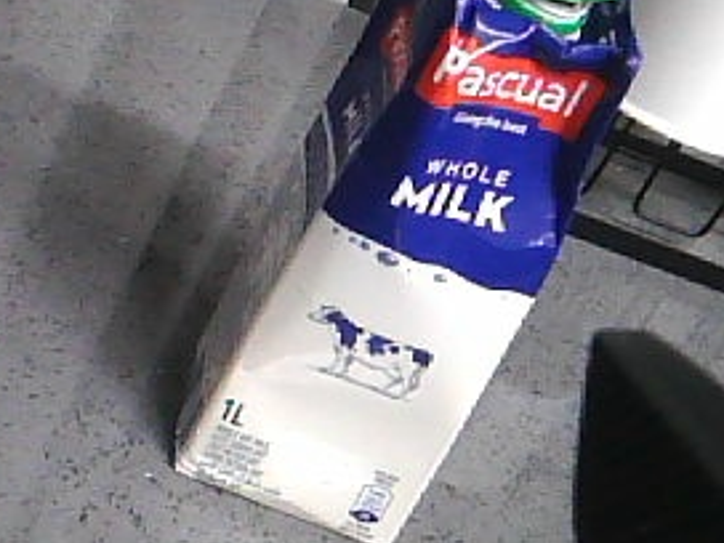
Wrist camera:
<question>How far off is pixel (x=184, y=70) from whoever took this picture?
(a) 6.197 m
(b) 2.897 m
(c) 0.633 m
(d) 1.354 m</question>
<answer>(c) 0.633 m</answer>
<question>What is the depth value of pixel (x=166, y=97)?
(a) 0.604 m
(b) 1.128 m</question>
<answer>(a) 0.604 m</answer>
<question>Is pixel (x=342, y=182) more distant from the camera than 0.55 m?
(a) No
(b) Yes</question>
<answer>(a) No</answer>
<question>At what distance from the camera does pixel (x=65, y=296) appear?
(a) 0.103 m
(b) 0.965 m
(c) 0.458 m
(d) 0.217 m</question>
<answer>(c) 0.458 m</answer>
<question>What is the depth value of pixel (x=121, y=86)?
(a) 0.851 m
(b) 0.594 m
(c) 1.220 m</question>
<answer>(b) 0.594 m</answer>
